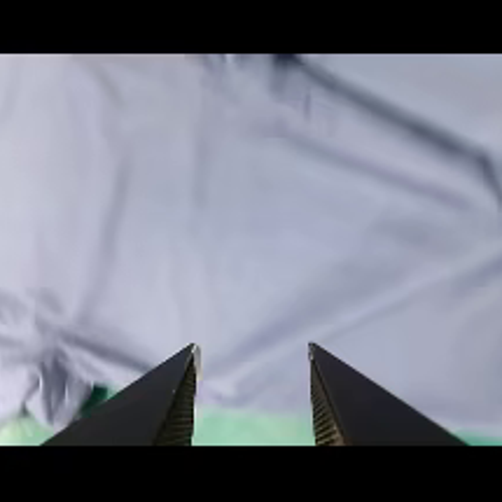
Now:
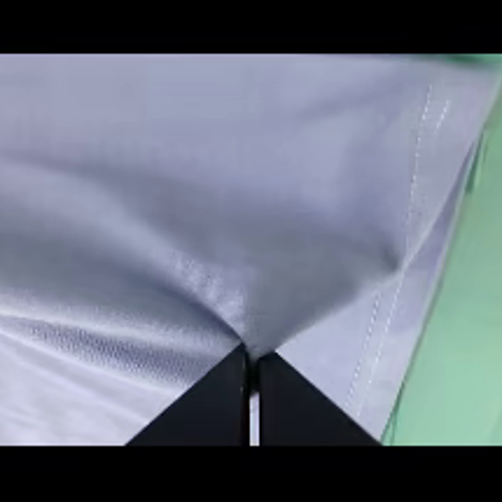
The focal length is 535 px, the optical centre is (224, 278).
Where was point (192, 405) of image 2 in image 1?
on the gripper
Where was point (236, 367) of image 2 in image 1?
on the gripper
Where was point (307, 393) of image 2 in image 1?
on the gripper
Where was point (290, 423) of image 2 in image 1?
on the gripper
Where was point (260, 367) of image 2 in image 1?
on the gripper
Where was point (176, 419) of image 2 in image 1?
on the gripper
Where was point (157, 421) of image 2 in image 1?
on the gripper
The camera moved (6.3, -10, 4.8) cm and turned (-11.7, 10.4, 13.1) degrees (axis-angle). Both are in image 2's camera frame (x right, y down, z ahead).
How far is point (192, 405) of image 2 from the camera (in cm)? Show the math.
Match in image 1: it moves with the camera, so can't triangulate
Depth by eye ≈ 12.2 cm
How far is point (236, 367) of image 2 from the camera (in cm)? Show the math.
Match in image 1: it moves with the camera, so can't triangulate
Depth by eye ≈ 14.6 cm
